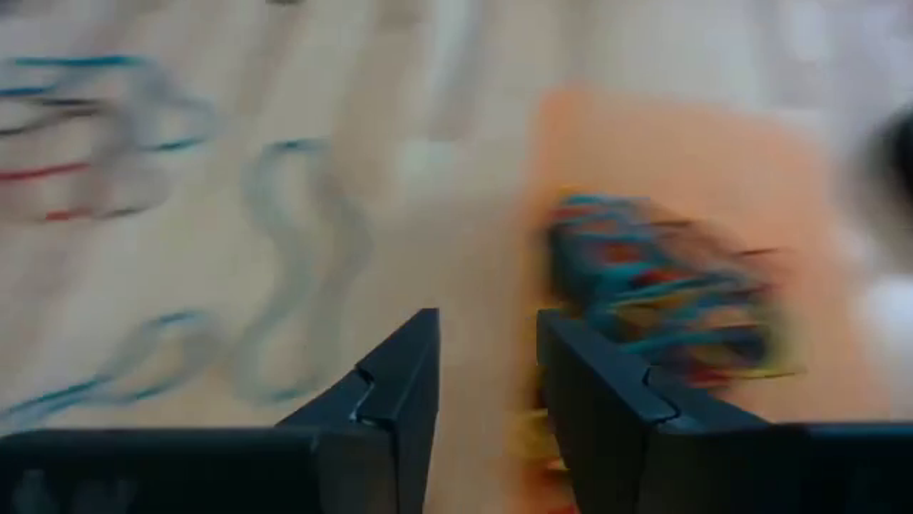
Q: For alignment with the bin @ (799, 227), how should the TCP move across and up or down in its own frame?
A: 7.4 inches right, then 0.9 inches down
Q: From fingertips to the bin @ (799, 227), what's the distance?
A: 9.8 inches
